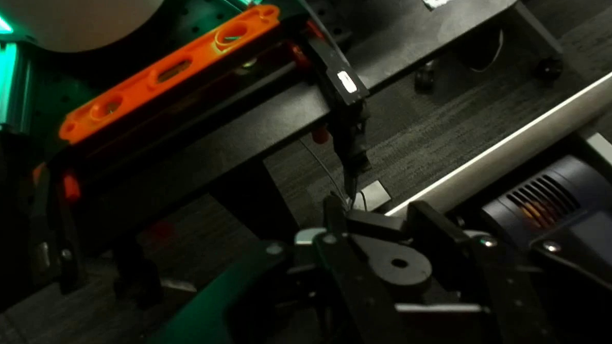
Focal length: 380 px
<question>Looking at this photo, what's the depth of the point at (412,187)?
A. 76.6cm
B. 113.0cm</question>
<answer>B</answer>
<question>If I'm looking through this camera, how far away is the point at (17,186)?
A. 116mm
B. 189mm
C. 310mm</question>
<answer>C</answer>
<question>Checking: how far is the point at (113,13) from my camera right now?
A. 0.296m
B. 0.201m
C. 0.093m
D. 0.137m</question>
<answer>A</answer>
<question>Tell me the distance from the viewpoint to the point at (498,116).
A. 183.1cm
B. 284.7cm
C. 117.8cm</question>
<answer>C</answer>
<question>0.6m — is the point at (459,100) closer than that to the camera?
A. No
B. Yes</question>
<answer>A</answer>
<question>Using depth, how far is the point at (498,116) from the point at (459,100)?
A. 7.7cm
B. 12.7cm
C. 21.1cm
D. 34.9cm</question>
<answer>B</answer>
